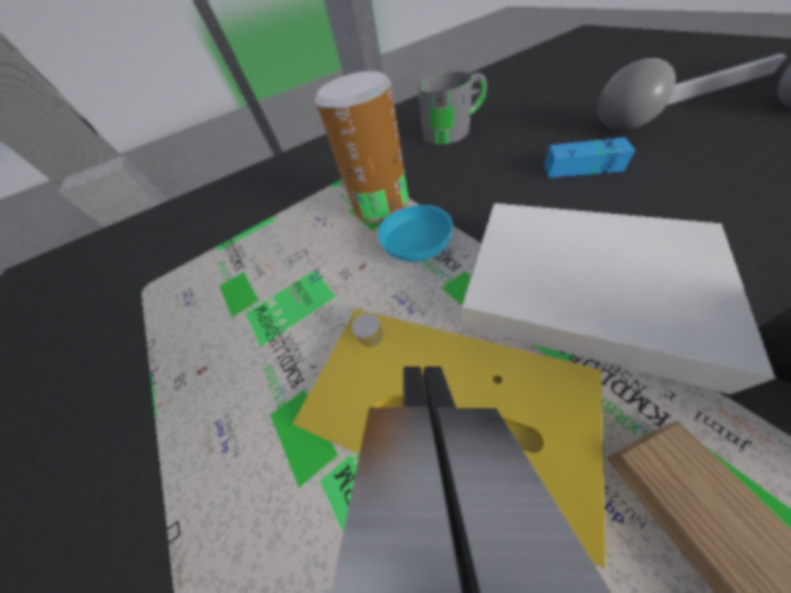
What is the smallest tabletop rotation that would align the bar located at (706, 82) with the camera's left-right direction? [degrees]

Around 14 deg.

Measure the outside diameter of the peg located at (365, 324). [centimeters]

Around 2.0 centimetres.

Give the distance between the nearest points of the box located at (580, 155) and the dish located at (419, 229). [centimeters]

Around 13.6 centimetres.

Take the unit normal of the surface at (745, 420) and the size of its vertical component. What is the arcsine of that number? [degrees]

Around 89 deg.

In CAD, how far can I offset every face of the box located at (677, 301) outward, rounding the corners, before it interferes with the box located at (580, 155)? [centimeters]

Around 9.6 centimetres.

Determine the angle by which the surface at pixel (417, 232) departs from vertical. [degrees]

Around 90 deg.

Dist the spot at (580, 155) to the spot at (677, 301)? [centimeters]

Around 19.1 centimetres.

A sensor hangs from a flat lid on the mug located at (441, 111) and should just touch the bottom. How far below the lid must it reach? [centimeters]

Around 5.7 centimetres.

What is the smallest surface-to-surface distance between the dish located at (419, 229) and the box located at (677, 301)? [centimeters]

Around 3.1 centimetres.

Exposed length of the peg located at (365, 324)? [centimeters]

Around 1.6 centimetres.

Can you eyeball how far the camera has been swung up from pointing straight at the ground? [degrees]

Around 37 deg.

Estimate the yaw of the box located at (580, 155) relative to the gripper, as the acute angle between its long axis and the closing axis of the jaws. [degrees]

Around 6 deg.

